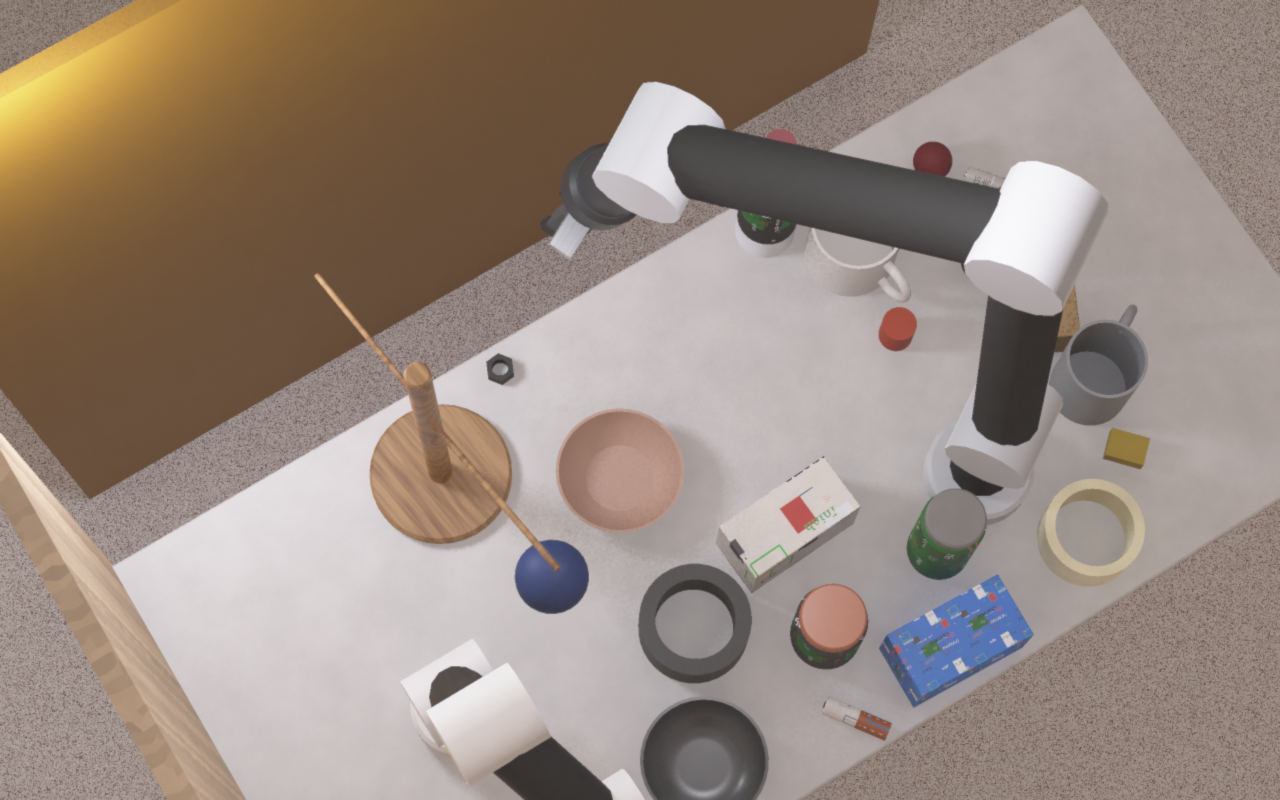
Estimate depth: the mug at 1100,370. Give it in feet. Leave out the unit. 8.2
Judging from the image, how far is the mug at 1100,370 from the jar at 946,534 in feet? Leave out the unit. 1.0
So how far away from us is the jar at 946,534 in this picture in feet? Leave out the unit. 7.6
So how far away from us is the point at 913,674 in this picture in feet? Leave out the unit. 7.7
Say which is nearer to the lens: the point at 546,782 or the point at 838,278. point at 546,782
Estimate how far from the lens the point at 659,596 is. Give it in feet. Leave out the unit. 7.9
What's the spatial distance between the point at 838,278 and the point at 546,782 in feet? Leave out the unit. 2.2
